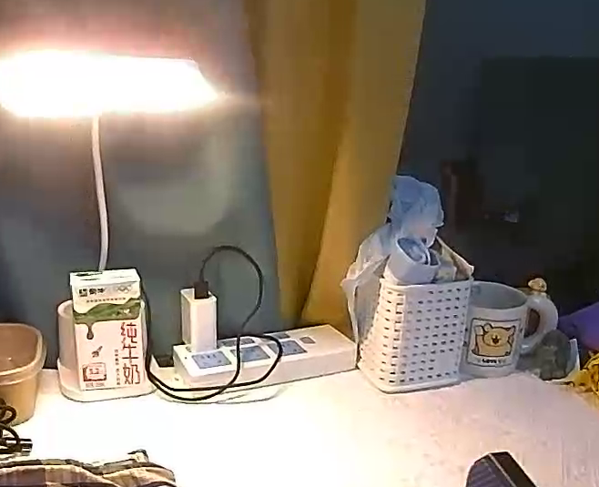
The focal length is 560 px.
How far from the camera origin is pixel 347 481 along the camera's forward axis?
1.342 feet

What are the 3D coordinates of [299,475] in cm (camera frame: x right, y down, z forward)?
(0.3, 18.1, 41.4)

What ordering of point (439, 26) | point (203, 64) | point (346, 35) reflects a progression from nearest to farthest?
point (203, 64) < point (346, 35) < point (439, 26)

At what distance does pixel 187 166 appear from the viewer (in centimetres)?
50.0

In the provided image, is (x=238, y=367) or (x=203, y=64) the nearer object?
(x=203, y=64)

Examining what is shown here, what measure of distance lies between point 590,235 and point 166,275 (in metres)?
0.726

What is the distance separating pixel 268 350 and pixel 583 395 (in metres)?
0.348

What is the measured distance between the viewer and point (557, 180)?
864mm

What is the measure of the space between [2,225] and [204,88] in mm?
243

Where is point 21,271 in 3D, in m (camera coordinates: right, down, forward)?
(-0.276, 0.025, 0.512)

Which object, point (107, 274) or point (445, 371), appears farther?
point (445, 371)

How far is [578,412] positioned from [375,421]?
0.712 feet

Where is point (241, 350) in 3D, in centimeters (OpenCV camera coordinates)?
(-5.9, 11.0, 57.0)

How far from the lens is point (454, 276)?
54.0cm

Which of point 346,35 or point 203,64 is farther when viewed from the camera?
point 346,35

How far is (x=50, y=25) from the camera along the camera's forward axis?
1.386 ft

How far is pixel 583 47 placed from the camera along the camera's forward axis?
0.862 m

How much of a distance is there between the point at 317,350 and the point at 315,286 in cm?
7.4

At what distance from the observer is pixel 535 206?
0.858m

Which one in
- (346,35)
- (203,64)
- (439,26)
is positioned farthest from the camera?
(439,26)

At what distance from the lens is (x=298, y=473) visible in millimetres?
417

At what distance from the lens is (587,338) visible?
62.7 cm

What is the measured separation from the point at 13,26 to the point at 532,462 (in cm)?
58.6
